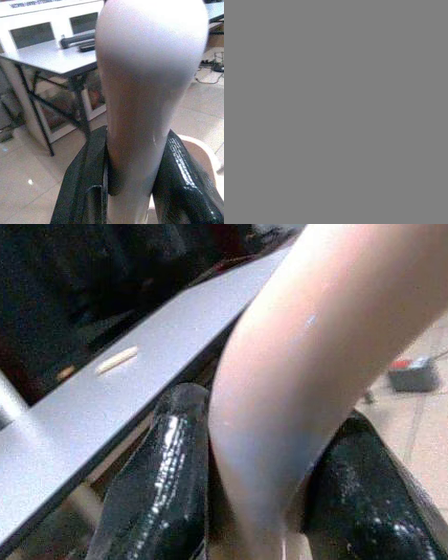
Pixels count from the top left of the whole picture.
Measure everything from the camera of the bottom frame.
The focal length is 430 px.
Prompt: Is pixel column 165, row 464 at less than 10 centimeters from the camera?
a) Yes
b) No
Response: a) Yes

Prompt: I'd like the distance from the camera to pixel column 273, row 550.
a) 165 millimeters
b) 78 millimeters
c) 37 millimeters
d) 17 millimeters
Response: b) 78 millimeters

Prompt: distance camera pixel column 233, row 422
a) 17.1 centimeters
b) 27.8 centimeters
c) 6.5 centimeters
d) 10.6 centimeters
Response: c) 6.5 centimeters

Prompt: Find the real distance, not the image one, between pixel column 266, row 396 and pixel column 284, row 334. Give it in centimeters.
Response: 0.9 centimeters

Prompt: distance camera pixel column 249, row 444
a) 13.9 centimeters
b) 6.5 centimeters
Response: b) 6.5 centimeters

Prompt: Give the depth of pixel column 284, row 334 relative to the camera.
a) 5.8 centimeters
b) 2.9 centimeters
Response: a) 5.8 centimeters

